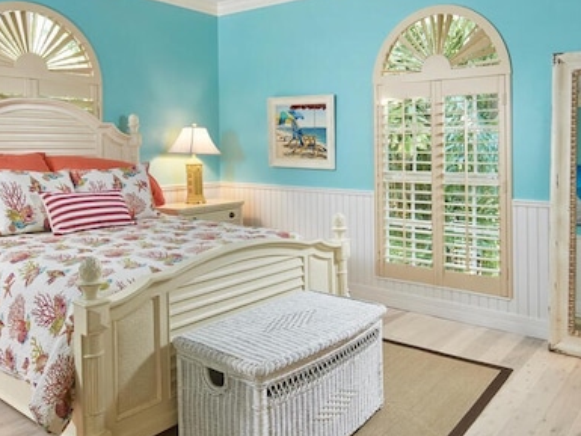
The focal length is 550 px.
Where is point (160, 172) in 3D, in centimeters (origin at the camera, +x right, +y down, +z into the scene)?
(-114, -40, 501)

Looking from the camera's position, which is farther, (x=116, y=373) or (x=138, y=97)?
(x=138, y=97)

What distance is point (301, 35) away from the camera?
4.81 meters

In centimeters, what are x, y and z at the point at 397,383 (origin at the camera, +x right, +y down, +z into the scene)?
(59, 91, 298)

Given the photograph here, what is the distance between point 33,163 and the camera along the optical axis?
3.81m

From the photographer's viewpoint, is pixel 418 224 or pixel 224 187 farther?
pixel 224 187

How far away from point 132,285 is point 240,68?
3.54 metres

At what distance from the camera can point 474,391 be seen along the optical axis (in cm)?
286

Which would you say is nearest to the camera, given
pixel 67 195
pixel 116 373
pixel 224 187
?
pixel 116 373

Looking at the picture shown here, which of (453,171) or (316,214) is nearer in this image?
(453,171)

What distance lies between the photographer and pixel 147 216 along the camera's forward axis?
12.6ft

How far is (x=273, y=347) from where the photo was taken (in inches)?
81.9

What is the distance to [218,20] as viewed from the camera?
541cm

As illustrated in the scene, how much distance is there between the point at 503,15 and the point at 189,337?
2986 millimetres

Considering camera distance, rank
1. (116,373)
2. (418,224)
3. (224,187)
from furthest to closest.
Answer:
(224,187), (418,224), (116,373)

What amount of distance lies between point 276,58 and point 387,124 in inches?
52.1

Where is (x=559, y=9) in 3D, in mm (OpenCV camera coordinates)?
(1726, -1336, 3450)

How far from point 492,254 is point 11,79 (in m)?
3.56

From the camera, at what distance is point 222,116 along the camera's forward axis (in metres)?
5.49

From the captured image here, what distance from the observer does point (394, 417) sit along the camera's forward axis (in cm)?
262

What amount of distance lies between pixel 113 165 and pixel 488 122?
2732 millimetres

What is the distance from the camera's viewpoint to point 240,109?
17.5 feet

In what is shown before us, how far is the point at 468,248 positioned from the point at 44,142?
3.13m
